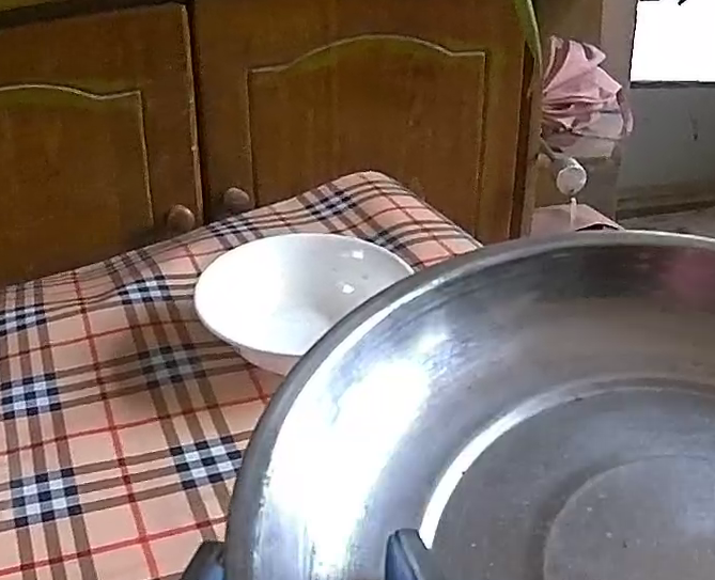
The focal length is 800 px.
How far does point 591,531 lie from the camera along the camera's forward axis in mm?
179

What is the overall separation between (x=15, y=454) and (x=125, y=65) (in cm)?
41.3

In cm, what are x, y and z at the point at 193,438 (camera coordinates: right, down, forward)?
(-10.3, 9.3, 48.8)

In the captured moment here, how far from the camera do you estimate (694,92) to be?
6.194 feet

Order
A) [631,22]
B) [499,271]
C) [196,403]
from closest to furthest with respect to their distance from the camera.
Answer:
1. [499,271]
2. [196,403]
3. [631,22]

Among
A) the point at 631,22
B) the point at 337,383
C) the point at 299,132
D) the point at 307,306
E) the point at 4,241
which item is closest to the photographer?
the point at 337,383

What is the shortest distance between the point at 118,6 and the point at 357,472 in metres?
0.642

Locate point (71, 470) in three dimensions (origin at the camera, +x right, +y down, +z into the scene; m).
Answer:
(-0.174, 0.108, 0.453)

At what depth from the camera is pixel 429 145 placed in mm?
889

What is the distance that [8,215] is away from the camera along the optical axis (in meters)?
0.741

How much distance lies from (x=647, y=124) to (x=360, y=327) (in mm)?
1873

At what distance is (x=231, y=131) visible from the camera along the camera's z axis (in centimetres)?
79.6

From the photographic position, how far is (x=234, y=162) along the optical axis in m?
0.812

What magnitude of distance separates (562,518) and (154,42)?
2.173 feet

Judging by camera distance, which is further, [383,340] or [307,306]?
[307,306]

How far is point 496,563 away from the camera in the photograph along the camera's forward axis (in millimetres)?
173

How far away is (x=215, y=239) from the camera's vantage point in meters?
0.716

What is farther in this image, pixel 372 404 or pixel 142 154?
pixel 142 154

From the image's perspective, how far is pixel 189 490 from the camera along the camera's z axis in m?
0.447

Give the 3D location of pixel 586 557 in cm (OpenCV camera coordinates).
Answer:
(5.4, 6.1, 17.4)

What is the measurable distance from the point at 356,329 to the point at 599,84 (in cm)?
102.8

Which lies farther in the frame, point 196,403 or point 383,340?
point 196,403

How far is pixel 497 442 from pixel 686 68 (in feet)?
6.407
